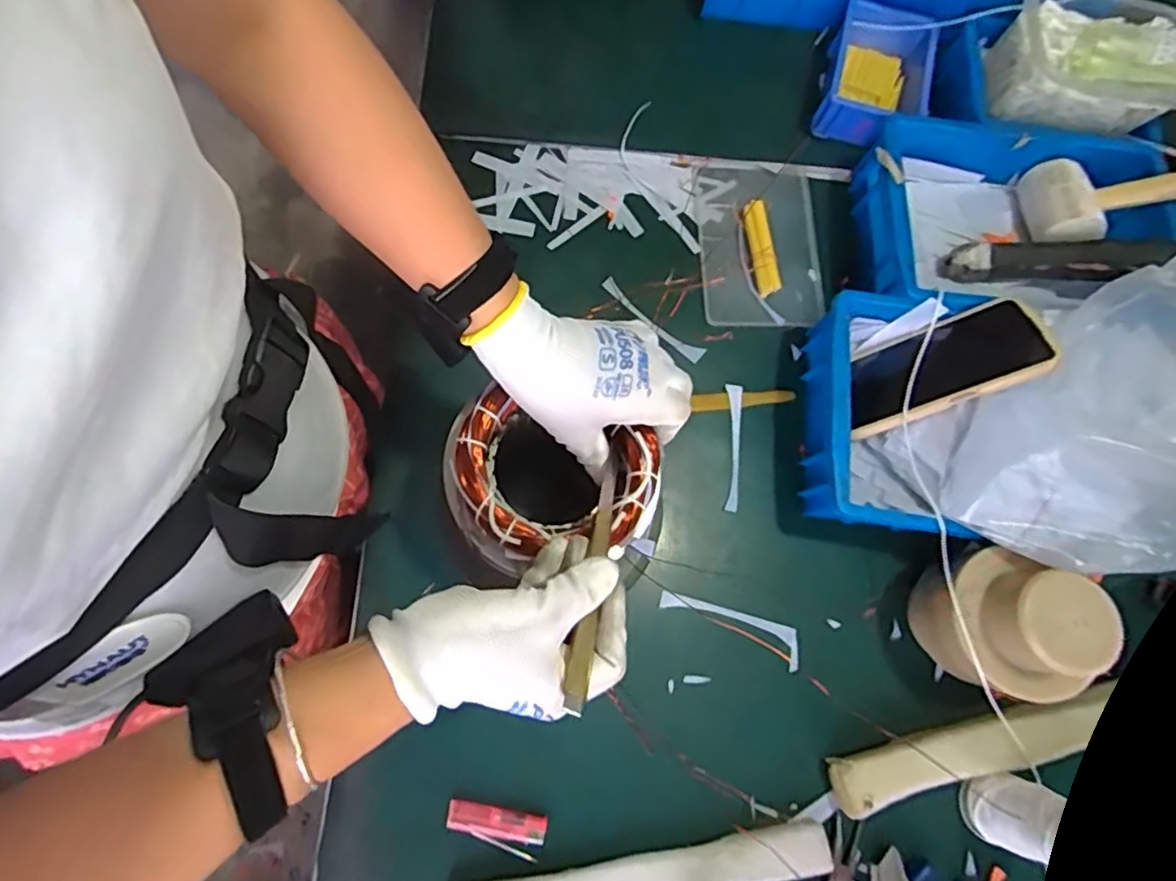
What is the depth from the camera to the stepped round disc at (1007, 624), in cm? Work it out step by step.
Edges: (911, 591), (1118, 661)
Actual span parallel to the image plane ~ 17.0 cm
Span in the image = sqrt((1118 - 911)**2 + (661 - 591)**2) = 219 px
Focal length ~ 640 px
Distance from the camera = focal length * actual span / span in the image = 640 * 17.0 / 219 = 49.7 cm
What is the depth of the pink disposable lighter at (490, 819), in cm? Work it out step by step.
Edges: (446, 813), (546, 833)
Actual span parallel to the image plane ~ 8.0 cm
Span in the image = sqrt((546 - 446)**2 + (833 - 813)**2) = 102 px
Distance from the camera = focal length * actual span / span in the image = 640 * 8.0 / 102 = 50.2 cm
